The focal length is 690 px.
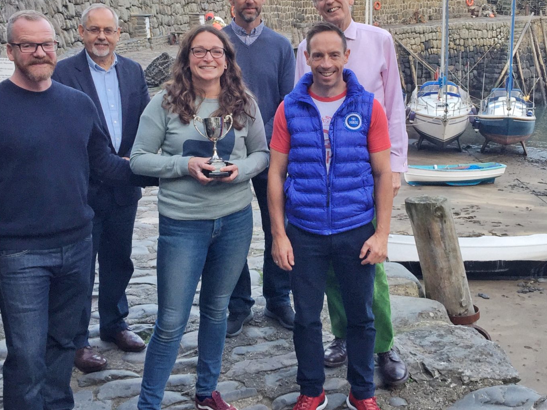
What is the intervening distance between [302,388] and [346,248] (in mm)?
665

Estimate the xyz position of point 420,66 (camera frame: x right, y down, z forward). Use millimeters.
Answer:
(6905, -6509, 32059)

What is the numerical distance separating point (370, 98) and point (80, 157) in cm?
116

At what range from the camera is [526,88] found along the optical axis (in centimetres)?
3298

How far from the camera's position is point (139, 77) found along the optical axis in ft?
11.4

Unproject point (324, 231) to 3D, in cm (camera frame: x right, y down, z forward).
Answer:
(21, 11, 279)

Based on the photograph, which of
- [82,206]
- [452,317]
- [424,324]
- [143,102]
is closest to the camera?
[82,206]

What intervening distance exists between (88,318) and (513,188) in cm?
1425

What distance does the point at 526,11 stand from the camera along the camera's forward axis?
39.0m

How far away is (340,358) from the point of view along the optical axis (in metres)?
3.44

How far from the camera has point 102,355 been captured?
3.49 meters

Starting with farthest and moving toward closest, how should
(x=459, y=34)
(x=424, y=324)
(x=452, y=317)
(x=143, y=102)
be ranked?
(x=459, y=34) > (x=452, y=317) > (x=424, y=324) > (x=143, y=102)

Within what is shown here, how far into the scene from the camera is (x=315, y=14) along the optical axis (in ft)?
95.7

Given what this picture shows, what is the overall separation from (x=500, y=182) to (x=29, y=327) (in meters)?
15.6

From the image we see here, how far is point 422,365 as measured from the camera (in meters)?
3.54

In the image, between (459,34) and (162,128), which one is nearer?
(162,128)

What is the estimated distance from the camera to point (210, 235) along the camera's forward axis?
2.76 meters

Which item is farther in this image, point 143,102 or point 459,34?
point 459,34

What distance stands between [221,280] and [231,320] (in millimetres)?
987

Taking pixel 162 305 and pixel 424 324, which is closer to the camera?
pixel 162 305

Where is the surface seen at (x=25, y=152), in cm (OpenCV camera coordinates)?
(-84, -18, 238)

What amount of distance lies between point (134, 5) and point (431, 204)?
46.2 ft

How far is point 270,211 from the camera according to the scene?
293cm
